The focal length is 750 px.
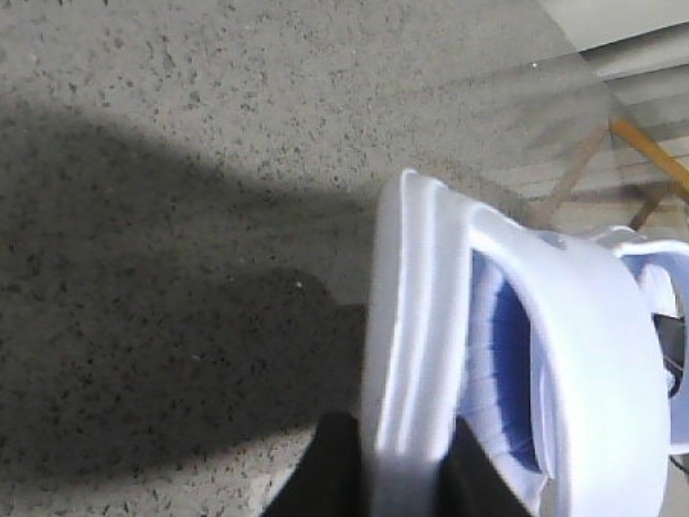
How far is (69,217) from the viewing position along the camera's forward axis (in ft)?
0.739

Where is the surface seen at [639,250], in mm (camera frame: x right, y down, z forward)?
(155, -4, 388)

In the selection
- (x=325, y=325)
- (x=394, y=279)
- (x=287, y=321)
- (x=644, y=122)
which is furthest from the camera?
(x=644, y=122)

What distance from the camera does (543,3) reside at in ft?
2.345

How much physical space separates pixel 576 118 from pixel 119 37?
0.638m

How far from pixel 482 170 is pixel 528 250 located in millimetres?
407

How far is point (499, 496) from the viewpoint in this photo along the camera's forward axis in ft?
0.288

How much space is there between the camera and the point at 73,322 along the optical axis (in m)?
0.223

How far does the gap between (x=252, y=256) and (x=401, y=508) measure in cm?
21.0

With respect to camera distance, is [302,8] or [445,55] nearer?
[302,8]

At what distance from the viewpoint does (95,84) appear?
0.240 metres

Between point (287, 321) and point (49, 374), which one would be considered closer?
point (49, 374)

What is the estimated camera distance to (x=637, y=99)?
99.0 cm

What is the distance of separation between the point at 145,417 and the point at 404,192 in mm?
152

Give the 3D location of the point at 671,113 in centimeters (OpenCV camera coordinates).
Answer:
(46.5, -20.6, 104.6)

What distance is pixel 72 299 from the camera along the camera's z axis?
223mm

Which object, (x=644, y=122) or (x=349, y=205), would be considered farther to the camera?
(x=644, y=122)

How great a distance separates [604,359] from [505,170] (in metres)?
0.454

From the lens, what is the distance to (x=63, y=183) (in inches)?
8.86

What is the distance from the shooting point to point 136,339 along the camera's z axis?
0.792 ft

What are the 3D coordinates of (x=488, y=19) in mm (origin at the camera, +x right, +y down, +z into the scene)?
(112, -186, 578)

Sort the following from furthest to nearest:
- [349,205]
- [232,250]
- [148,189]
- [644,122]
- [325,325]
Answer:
[644,122] > [349,205] > [325,325] > [232,250] > [148,189]

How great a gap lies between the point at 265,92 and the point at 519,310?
0.614 feet
